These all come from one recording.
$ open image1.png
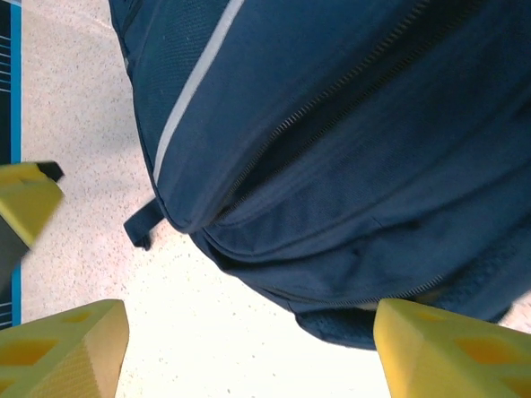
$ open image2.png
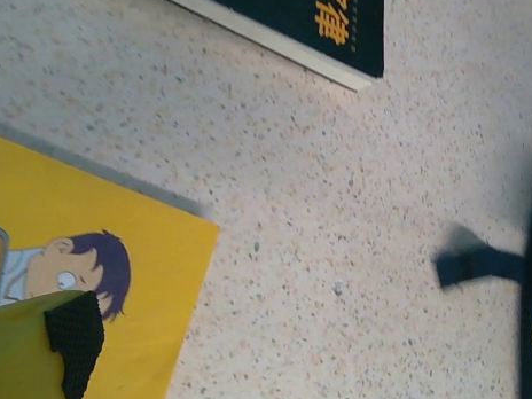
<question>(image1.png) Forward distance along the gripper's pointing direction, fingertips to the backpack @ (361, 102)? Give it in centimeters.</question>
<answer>7.6cm</answer>
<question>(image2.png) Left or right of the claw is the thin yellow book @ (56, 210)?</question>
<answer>left</answer>
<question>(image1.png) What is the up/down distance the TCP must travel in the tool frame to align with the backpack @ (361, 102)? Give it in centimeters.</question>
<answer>3.9cm up</answer>
